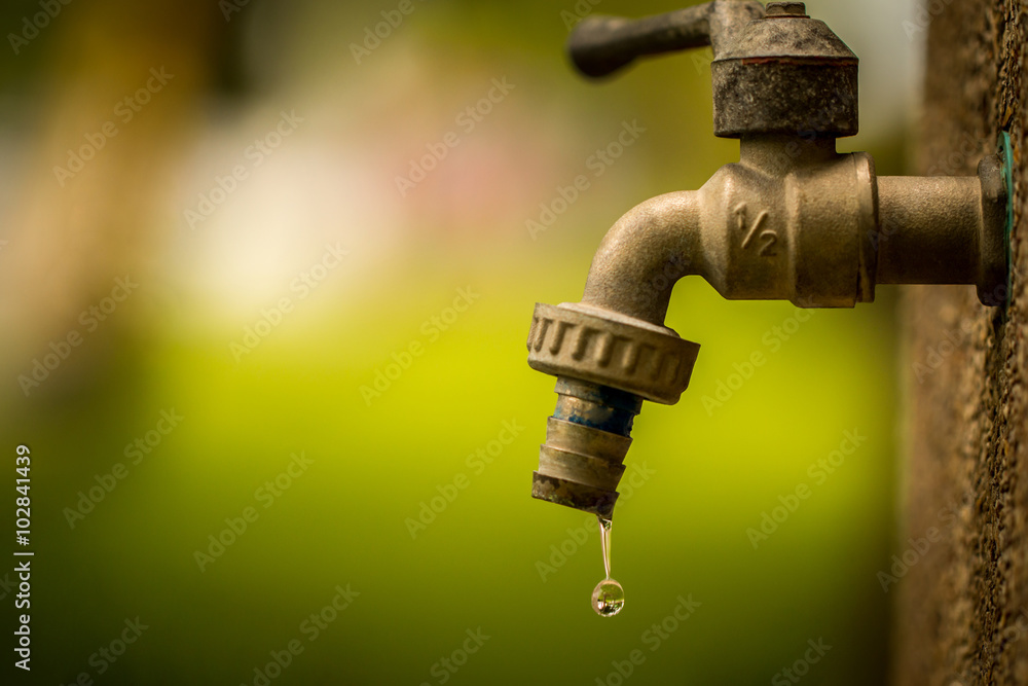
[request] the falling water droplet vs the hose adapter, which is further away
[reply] falling water droplet
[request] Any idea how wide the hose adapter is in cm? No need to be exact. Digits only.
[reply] 3
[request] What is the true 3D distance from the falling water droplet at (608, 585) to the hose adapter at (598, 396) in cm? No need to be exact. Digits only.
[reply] 6
